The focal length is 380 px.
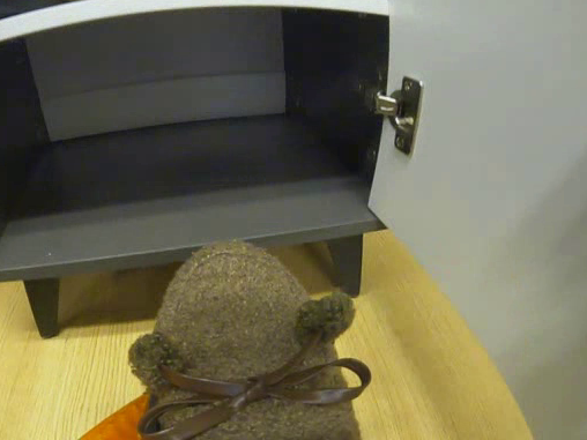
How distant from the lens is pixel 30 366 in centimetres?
21.6

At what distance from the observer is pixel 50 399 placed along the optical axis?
0.20 metres

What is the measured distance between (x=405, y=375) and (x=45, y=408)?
0.853 ft

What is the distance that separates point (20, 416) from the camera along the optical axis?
0.18 m

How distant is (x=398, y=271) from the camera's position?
0.34 m

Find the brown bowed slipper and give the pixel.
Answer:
(250, 366)

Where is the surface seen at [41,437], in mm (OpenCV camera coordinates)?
(-153, 169, 170)

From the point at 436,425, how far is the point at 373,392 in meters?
0.06

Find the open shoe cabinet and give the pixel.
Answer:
[155, 228]

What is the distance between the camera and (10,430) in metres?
0.17

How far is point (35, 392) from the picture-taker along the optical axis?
19.9cm

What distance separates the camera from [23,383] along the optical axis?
20.2 cm

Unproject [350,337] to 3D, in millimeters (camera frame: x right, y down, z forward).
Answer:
(49, 100, 278)

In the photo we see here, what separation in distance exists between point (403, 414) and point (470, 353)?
8.5cm

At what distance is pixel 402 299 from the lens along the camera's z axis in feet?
1.03
